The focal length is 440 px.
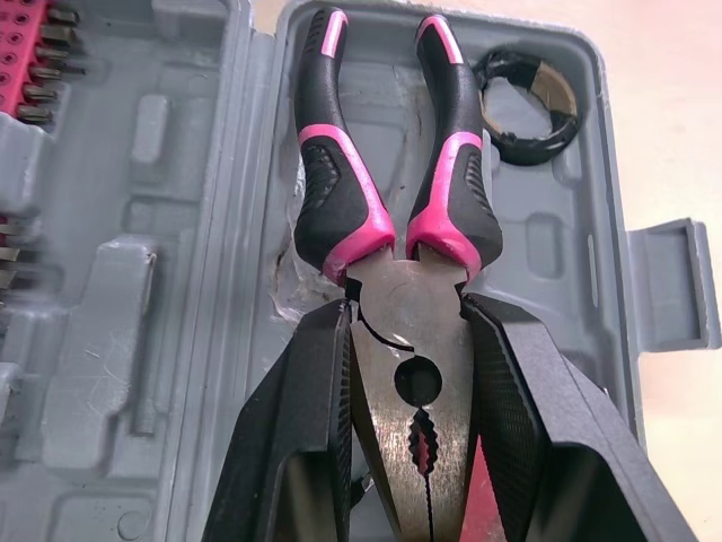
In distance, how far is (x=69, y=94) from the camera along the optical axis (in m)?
0.150

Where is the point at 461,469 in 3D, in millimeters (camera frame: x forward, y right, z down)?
(75, 17, 33)

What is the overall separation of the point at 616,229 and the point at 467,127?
0.211ft

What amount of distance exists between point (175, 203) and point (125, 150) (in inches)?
1.01

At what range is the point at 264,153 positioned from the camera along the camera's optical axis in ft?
0.452

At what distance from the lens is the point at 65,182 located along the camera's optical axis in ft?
0.470

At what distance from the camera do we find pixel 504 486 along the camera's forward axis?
72mm

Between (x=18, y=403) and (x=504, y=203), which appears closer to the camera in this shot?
(x=18, y=403)

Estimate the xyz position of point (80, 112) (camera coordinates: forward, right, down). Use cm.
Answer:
(14.9, -9.6, -5.4)

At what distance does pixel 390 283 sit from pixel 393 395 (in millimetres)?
24

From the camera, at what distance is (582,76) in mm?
161

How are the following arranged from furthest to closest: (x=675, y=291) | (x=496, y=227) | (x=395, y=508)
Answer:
(x=675, y=291) > (x=496, y=227) > (x=395, y=508)

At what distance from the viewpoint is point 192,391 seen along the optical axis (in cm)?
11.8

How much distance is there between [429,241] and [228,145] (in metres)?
0.075

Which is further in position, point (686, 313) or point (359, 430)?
point (686, 313)

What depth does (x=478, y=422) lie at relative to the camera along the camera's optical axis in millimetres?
81

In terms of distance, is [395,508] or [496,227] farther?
[496,227]

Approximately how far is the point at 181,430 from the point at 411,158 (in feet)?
0.375

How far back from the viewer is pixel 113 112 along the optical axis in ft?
0.494

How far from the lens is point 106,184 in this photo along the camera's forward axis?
0.145 meters

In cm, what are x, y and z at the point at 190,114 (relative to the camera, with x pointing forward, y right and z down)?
(15.4, -6.1, -5.5)

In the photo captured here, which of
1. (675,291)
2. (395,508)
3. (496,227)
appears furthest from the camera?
(675,291)

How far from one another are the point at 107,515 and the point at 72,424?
0.031 m
